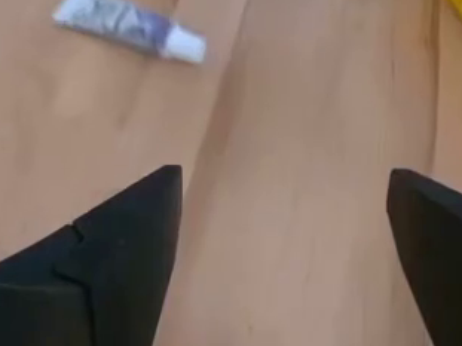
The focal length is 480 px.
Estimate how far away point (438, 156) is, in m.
0.294
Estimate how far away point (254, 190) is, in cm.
27.2
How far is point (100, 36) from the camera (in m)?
0.308
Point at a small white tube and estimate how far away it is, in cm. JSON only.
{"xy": [94, 12], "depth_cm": 30.7}
